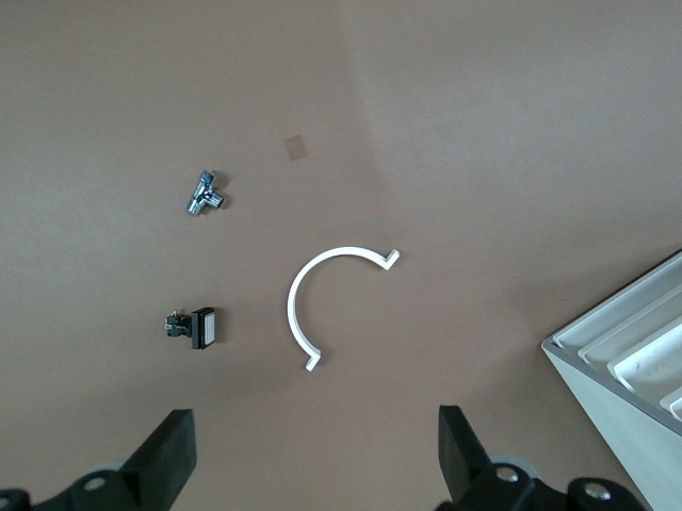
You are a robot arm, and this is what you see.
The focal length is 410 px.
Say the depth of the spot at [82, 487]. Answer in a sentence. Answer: The spot at [82, 487] lies at roughly 0.102 m from the camera.
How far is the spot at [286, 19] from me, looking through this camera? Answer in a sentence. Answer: The spot at [286, 19] appears at a camera distance of 0.525 m.
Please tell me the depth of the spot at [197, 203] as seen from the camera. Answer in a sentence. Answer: The distance between the lens and the spot at [197, 203] is 0.533 m.
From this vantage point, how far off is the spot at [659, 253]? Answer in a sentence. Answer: In this image, the depth of the spot at [659, 253] is roughly 0.562 m.
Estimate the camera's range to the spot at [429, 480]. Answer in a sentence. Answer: The scene depth at the spot at [429, 480] is 0.592 m.
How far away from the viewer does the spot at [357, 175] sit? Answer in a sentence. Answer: The spot at [357, 175] lies at roughly 0.546 m from the camera.
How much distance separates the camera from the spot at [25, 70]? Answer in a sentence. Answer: The scene depth at the spot at [25, 70] is 0.526 m.
